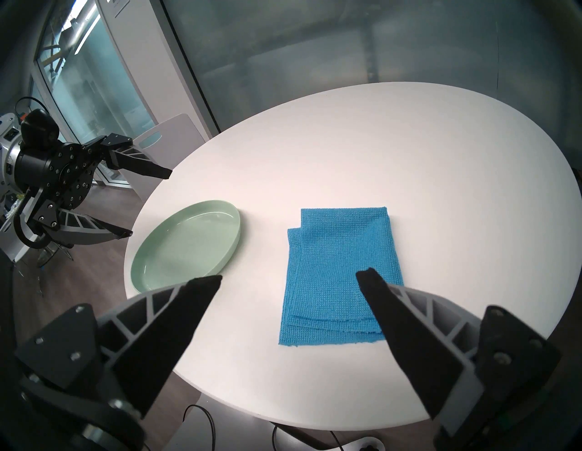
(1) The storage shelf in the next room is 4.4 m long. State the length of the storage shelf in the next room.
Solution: 4.4 m
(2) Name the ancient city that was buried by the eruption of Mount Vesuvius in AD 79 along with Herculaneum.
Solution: Pompeii
(3) What's the length of the vector from the spot at pixel (229,136) to the spot at pixel (114,221)? Roughly is fine. Tell me briefly.
Solution: Close to 241 centimetres.
(4) dist the spot at pixel (176,81) to the spot at pixel (335,92)? Roughly is fine. Tell me briefly.
Solution: The distance is about 93 centimetres.
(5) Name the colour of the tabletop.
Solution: The tabletop is white.
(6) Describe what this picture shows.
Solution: A folded blue cloth and a pale green dish sit on a white round table, with a gripper's dark jaws in the foreground and another robotic gripper at the left.
(7) need distance the napkin seen at (339,280) to the spot at pixel (397,132)
Roughly is fine. Tell me briefly.
Solution: roughly 35 centimetres
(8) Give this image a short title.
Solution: Robot Grippers at a Round Table
(9) From the camera, how far is the napkin seen at (339,280)? Roughly is fine. Tell me briefly.
Solution: Somewhere near 22 centimetres.
